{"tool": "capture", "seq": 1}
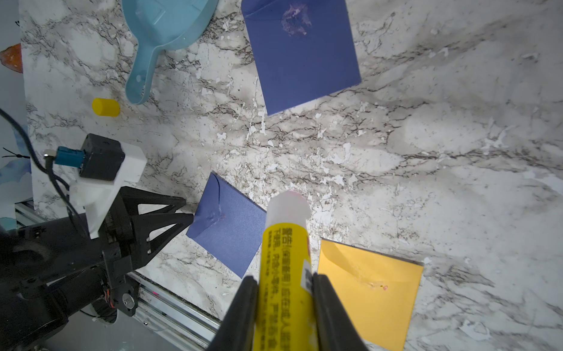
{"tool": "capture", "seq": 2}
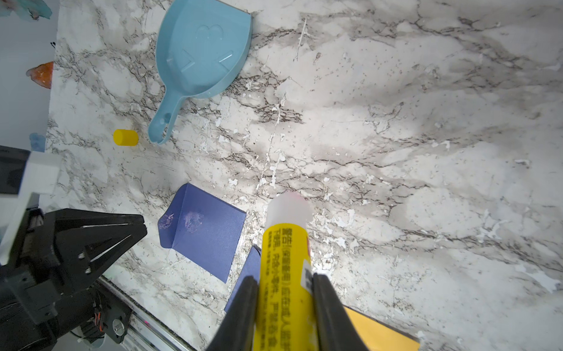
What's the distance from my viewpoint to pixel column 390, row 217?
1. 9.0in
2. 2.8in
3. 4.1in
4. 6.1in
1.
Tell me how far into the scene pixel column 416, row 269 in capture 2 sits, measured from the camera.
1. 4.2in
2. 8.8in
2.
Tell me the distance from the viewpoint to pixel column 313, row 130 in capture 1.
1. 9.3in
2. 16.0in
1.
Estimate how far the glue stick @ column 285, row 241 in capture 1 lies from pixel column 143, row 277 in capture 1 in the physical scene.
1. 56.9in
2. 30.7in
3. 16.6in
3.
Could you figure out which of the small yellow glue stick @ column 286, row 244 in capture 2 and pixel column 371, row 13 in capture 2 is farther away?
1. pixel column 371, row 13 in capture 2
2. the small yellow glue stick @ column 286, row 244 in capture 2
1.
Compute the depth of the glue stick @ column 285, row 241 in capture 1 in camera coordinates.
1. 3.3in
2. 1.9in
1.
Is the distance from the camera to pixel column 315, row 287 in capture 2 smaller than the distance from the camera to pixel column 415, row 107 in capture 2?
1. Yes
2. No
1.
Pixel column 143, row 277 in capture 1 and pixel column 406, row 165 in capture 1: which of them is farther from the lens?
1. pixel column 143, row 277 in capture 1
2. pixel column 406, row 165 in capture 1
1.
